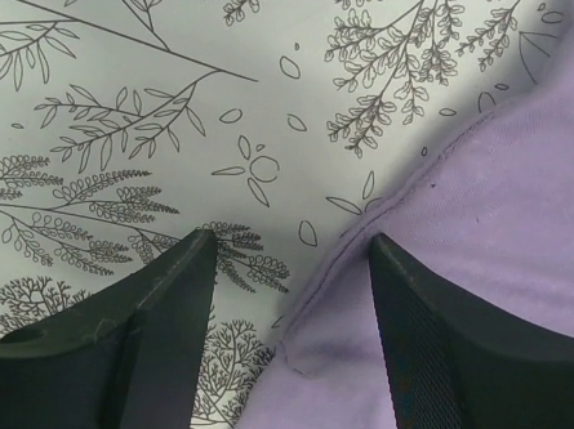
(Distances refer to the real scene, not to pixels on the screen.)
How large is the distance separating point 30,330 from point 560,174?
0.452ft

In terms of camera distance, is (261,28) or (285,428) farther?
(285,428)

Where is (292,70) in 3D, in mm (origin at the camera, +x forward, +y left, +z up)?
(134, -1, 39)

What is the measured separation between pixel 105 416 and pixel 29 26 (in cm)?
10.4

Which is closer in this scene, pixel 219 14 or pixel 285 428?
pixel 219 14

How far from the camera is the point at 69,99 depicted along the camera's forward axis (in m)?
0.135

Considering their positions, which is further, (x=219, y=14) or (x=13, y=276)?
(x=13, y=276)

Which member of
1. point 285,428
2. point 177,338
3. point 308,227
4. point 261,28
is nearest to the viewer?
point 177,338

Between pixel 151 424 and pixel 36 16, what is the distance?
103 millimetres

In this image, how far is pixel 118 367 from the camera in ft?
0.243

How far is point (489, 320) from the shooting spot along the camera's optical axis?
3.27 inches

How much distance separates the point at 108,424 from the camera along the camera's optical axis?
71mm

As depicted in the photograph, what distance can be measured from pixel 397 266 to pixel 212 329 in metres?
0.076

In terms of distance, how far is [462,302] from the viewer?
0.302 feet

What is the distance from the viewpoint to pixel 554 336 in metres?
0.074

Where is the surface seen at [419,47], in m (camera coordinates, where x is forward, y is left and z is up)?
(0.132, -0.036, 0.045)

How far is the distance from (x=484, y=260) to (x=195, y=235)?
3.43 inches

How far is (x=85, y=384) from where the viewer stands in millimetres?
63

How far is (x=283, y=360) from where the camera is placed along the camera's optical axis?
167 mm

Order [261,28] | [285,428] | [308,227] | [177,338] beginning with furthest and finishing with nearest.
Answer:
[285,428] → [308,227] → [261,28] → [177,338]

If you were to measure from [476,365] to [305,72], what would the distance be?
0.094m

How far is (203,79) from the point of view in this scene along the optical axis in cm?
13.4

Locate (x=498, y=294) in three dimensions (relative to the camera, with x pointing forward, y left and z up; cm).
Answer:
(16.0, -6.7, -2.5)
